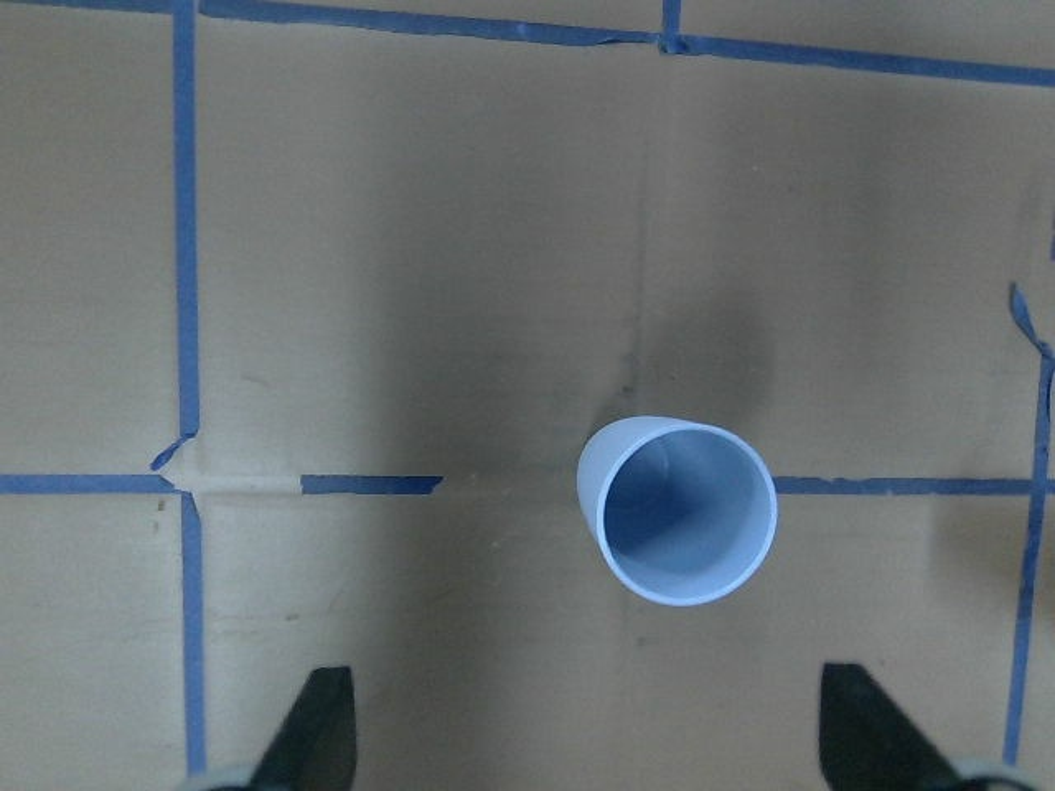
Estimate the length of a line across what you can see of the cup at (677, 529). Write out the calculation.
Physical size ≈ 8.0 cm
Endpoints: (677, 419), (677, 605)
Apparent size = 605 - 419 = 186 px
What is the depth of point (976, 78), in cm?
42.9
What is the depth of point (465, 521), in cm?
41.9
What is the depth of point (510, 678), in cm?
43.1
